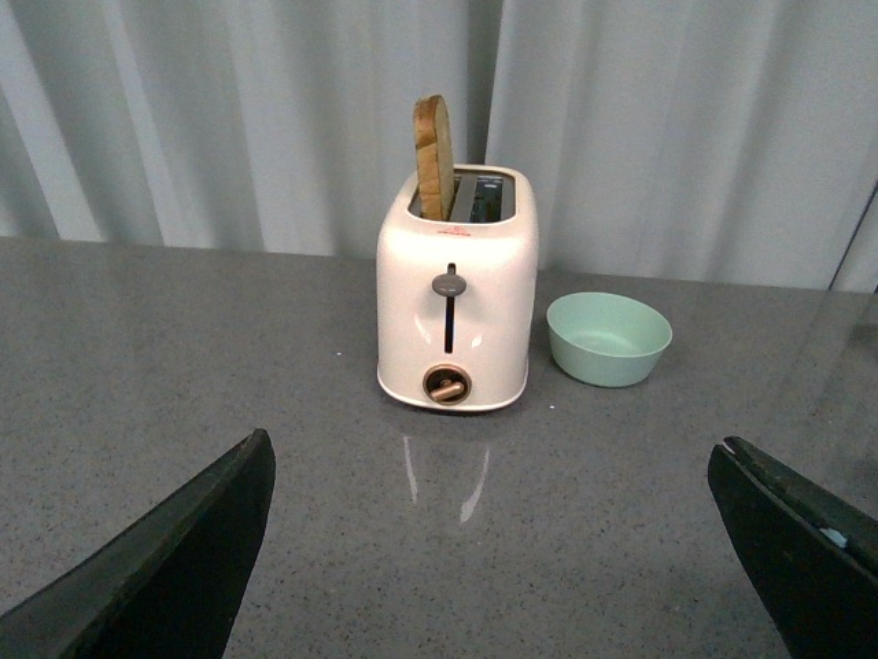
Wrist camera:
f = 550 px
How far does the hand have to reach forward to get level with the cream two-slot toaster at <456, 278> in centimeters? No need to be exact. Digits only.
28
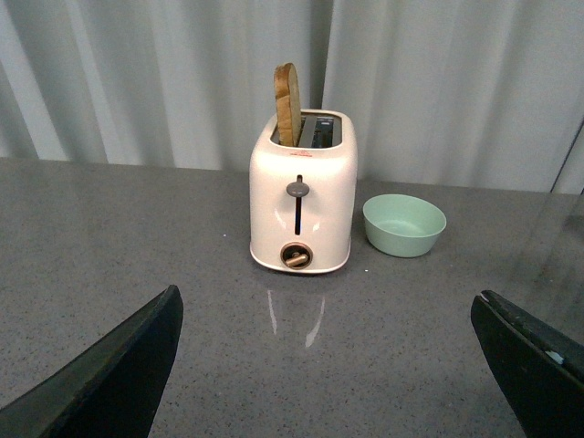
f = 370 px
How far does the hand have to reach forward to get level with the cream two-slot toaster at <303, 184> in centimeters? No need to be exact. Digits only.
28
